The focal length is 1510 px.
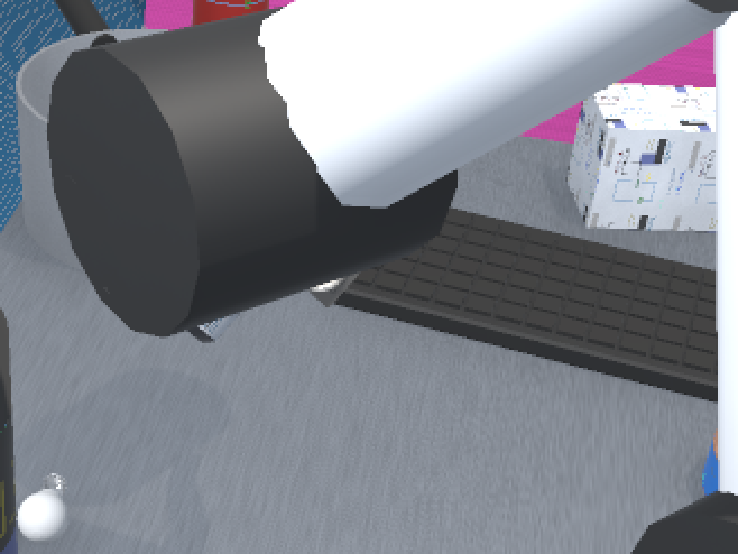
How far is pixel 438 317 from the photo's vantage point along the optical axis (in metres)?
0.922

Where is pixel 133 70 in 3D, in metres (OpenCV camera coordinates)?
(-0.067, -0.059, 0.433)

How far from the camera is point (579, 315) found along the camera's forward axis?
36.59 inches

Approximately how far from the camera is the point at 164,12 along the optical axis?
4.380 ft

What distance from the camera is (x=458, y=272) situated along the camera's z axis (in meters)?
0.958

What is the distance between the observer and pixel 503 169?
111.4cm

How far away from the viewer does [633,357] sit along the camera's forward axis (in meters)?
0.902

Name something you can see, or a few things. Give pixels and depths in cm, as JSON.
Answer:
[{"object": "bulb", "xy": [45, 512], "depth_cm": 72.1}, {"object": "box", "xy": [647, 158], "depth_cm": 102.8}]

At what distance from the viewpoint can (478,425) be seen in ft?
2.802

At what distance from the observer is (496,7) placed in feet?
1.388
